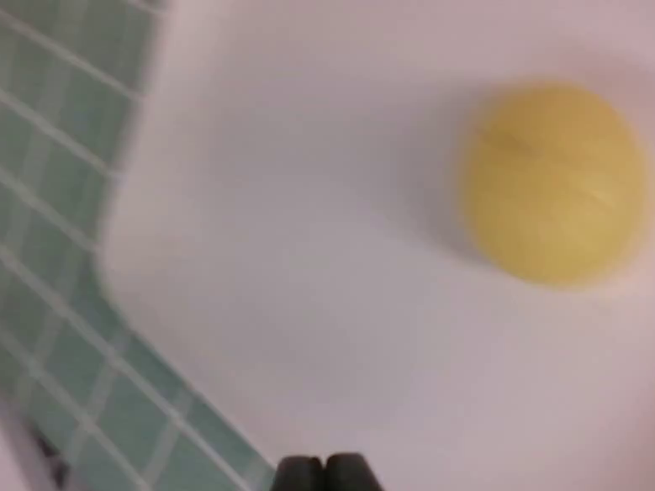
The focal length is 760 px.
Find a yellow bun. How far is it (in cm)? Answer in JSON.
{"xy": [555, 182], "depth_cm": 22.3}
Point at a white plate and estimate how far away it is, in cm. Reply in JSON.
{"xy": [327, 277], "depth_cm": 31.7}
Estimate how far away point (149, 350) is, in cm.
38.4
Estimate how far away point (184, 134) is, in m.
0.357
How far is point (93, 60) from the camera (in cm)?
41.4
